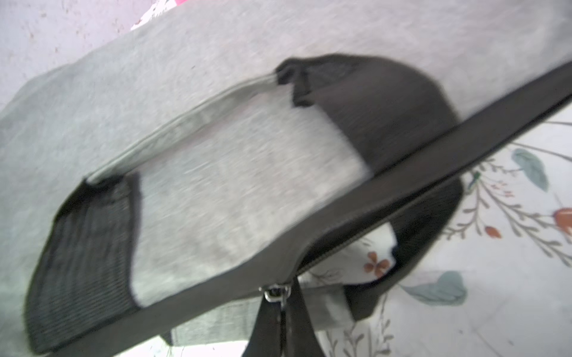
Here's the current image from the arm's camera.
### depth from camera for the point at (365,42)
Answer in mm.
107 mm

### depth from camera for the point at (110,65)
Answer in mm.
153 mm

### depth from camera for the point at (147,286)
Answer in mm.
74 mm

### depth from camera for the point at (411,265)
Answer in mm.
105 mm

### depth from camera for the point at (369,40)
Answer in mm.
107 mm

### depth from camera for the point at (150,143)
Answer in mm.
103 mm

